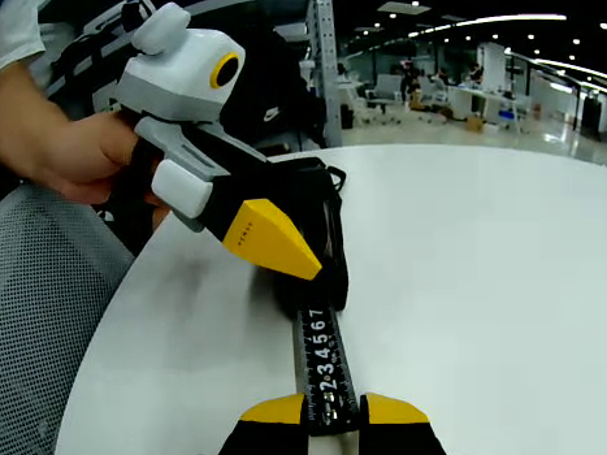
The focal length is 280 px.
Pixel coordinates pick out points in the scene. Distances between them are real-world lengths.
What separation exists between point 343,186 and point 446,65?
5.981 metres

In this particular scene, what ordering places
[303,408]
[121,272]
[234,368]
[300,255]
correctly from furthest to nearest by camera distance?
1. [121,272]
2. [234,368]
3. [300,255]
4. [303,408]

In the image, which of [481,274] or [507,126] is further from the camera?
[507,126]

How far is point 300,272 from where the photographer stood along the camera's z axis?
0.138 m

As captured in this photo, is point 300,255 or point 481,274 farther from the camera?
point 481,274

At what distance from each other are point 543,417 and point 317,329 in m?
0.153

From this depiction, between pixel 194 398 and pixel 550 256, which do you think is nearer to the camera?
pixel 194 398

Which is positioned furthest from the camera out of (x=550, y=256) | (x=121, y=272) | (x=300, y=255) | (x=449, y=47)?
(x=449, y=47)

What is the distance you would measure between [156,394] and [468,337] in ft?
0.708

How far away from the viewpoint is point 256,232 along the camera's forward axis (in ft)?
0.427

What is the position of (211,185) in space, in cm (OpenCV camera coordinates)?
(-4.4, -2.1, 12.5)

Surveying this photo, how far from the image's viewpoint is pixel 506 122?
133.67 inches

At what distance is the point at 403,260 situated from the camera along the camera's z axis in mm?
227

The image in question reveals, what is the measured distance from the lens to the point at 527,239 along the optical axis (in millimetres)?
223

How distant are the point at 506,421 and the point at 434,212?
23.9cm

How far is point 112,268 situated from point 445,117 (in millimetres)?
4913

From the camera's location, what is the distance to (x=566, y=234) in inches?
8.59

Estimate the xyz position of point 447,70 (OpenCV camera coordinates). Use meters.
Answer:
(2.805, -3.338, 4.436)

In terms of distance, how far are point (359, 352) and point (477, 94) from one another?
15.859ft

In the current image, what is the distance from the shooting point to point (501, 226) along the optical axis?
25.0 cm

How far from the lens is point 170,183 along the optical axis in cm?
12.3

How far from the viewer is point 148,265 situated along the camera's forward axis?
274mm

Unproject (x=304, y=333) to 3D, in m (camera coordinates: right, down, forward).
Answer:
(0.000, 0.059, 0.146)
